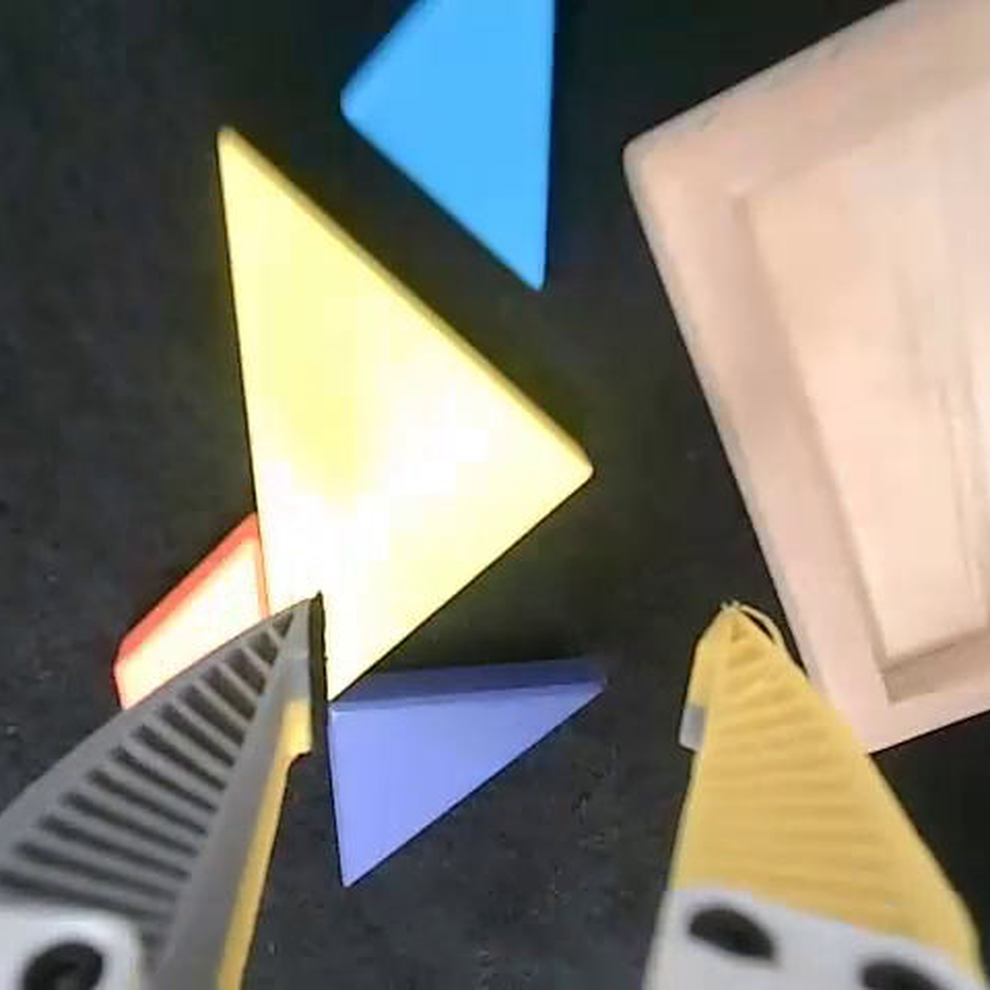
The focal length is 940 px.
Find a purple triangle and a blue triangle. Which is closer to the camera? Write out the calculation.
Purple triangle: pixel (432, 745), depth ≈ 15.6 cm
Blue triangle: pixel (463, 106), depth ≈ 10.8 cm
Compare the depths: 10.8 < 15.6
Answer: blue triangle
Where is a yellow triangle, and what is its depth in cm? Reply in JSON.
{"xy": [372, 456], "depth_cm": 13.2}
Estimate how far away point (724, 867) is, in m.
0.082
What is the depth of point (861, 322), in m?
0.126
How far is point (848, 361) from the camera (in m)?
0.129
